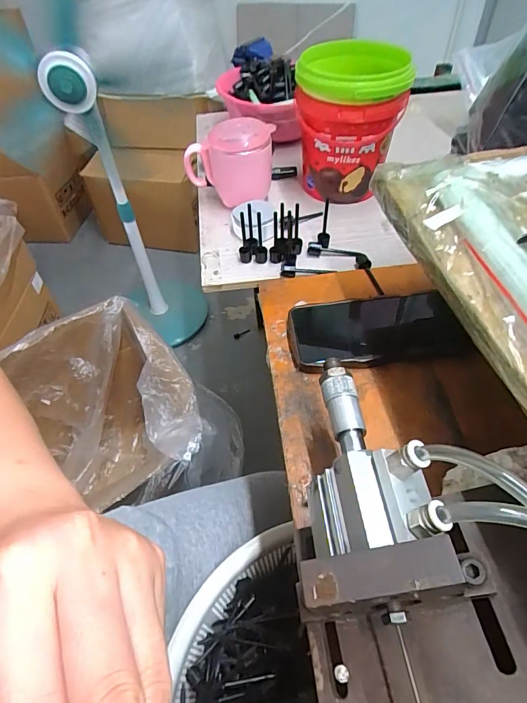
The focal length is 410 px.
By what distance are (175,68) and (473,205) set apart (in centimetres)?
142.6

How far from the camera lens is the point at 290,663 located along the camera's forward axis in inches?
14.66

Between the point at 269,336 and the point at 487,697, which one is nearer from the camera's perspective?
the point at 487,697

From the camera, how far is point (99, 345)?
856 mm

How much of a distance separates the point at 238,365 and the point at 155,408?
23.33 inches

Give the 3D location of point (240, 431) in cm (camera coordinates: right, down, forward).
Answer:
(-4.9, 17.0, 86.2)

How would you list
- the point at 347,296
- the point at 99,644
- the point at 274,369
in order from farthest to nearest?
the point at 347,296, the point at 274,369, the point at 99,644

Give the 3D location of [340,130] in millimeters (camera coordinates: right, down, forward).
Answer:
(90, -258, 476)

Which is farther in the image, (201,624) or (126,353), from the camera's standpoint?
(126,353)

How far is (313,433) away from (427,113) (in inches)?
27.85

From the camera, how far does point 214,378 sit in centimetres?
129.2

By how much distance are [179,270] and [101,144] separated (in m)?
0.62

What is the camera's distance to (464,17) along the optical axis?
144.9 cm

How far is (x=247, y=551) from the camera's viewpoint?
449 millimetres

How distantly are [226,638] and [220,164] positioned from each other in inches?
20.99

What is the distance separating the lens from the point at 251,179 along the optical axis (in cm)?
52.7

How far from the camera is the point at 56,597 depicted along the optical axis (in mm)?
118

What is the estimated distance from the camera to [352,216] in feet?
1.82

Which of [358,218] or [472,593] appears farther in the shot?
[358,218]

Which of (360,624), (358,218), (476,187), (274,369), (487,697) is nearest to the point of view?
(487,697)

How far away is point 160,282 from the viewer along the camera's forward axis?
1515 mm

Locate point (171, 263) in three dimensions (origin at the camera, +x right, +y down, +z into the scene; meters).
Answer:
(-0.355, -0.339, 1.568)

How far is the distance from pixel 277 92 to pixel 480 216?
1.607 feet
